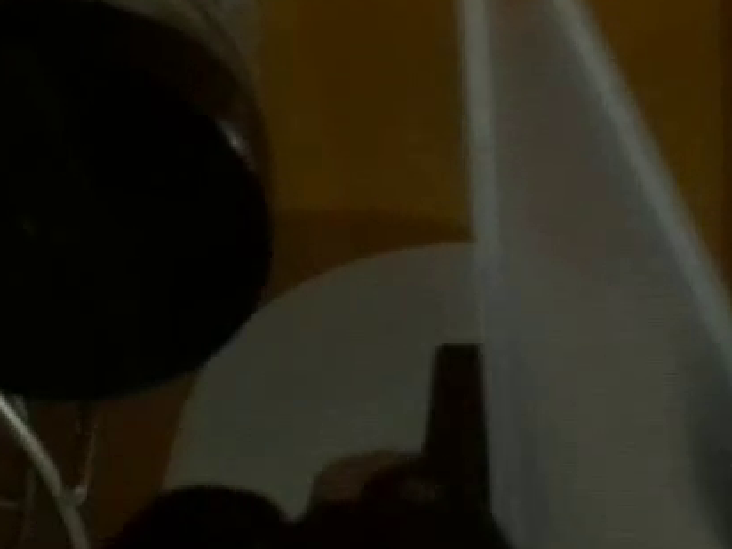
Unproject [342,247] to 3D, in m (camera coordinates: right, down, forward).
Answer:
(-0.004, -0.005, 0.238)

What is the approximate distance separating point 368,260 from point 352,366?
23 millimetres

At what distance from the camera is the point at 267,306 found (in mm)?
244

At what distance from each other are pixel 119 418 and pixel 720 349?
133mm

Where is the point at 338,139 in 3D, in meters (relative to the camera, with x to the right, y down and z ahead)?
(-0.005, -0.023, 0.225)

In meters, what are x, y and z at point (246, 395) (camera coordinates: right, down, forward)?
(-0.023, 0.023, 0.253)

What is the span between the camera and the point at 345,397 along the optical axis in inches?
10.00

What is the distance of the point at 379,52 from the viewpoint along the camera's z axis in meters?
0.216

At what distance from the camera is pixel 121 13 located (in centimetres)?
12.6

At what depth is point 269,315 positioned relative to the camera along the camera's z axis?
24.5cm

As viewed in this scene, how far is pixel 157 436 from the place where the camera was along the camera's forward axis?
0.259 meters

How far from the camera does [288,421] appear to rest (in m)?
0.256

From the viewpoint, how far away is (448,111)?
0.223 m

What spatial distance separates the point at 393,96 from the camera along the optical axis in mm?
221
